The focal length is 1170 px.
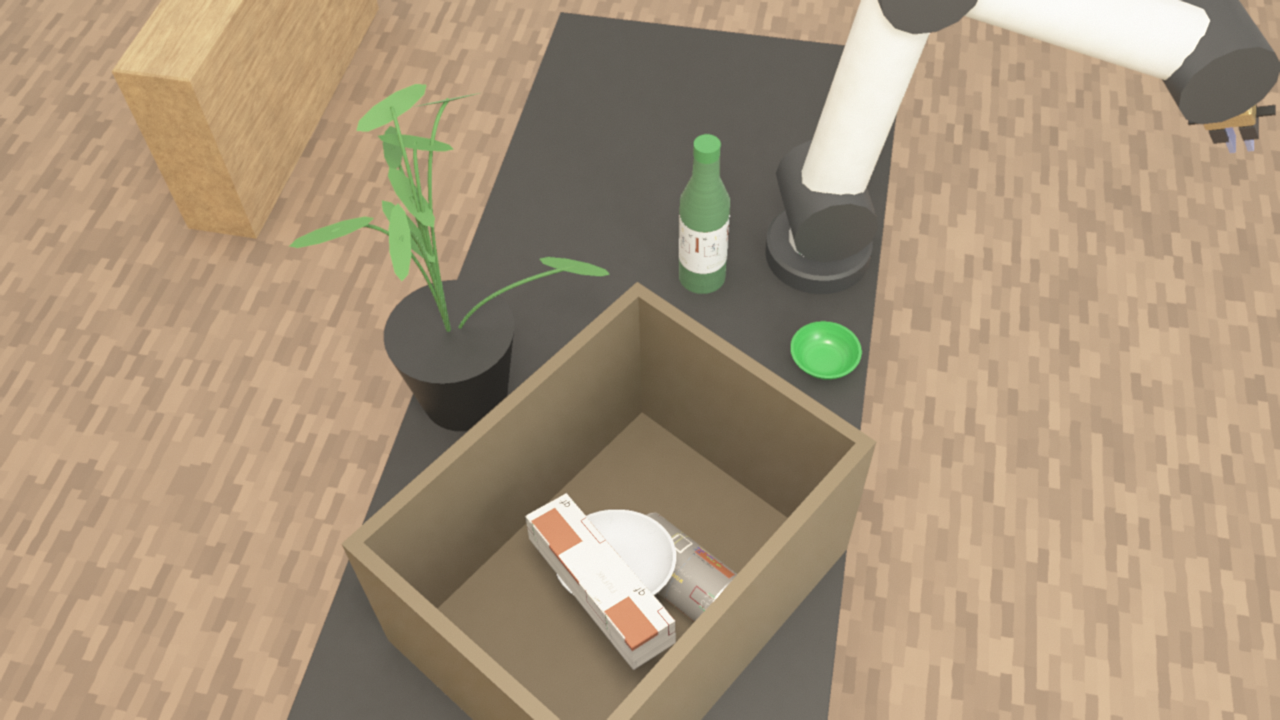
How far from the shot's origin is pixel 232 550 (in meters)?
2.036

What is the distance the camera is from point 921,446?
84.02 inches

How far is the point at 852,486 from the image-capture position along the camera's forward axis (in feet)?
3.681

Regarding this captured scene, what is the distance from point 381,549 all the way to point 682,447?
404 millimetres

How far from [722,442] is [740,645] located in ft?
0.810

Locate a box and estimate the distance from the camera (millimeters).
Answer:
[601, 581], 1099 millimeters

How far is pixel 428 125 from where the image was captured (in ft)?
8.724

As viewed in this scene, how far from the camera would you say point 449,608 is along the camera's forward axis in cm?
123.9

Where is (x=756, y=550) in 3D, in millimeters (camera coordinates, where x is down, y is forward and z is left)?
(208, 1272, -127)

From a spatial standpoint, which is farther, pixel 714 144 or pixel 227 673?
pixel 227 673

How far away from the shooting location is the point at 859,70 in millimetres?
1244

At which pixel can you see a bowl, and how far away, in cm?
(825, 350), 142.8 cm

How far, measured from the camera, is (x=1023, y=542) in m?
2.017

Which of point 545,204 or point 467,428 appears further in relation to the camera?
point 545,204

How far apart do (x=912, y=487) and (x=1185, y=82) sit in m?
1.020

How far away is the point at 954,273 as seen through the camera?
2374 mm

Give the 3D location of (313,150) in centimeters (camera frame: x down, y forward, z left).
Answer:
(-47.0, 261.8, 73.2)

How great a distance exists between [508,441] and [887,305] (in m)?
1.341

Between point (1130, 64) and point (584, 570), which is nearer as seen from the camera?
point (584, 570)
